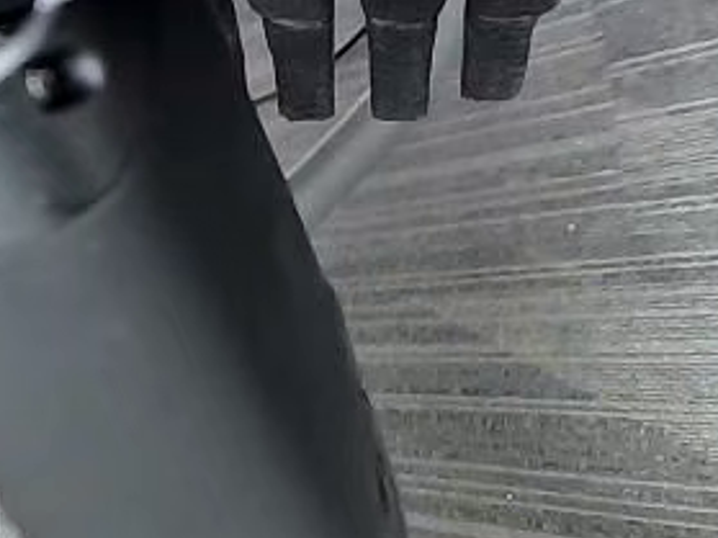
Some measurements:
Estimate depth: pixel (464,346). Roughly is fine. 73 cm
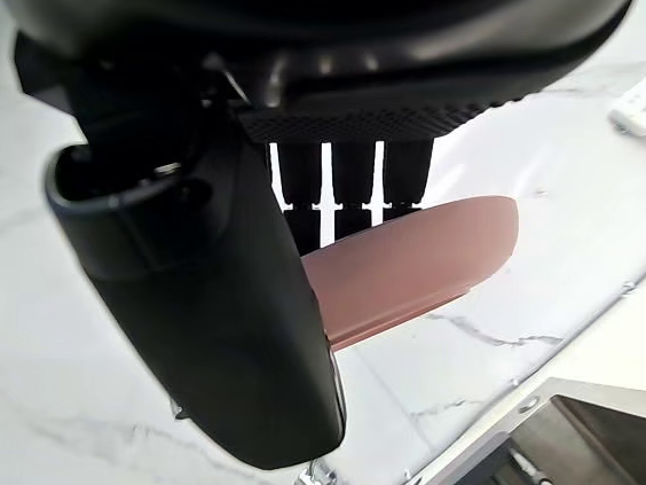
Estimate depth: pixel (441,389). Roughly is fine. 51 cm
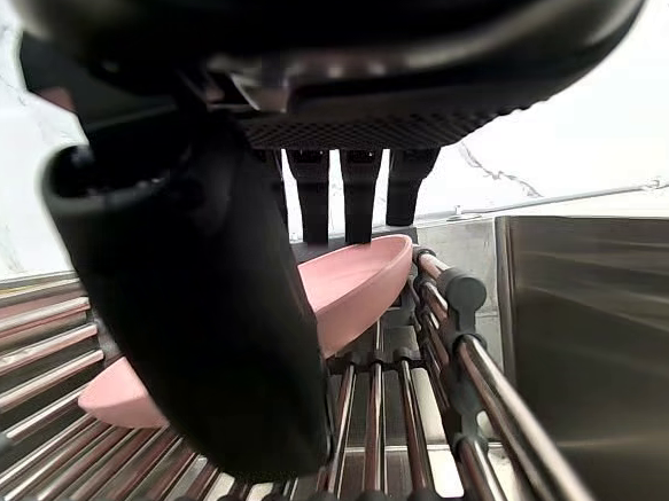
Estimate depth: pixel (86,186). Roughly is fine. 5 cm
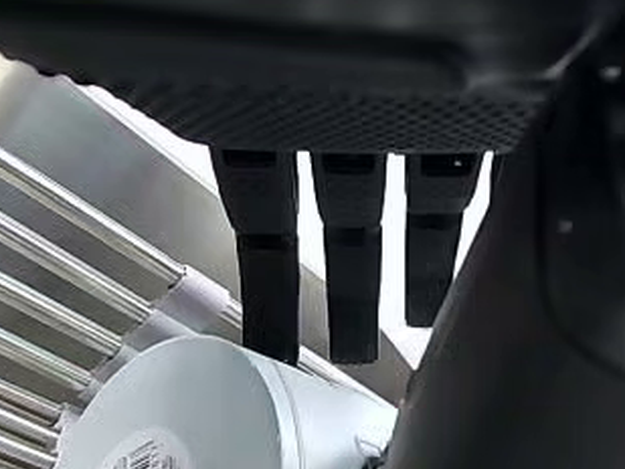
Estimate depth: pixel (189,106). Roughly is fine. 8 cm
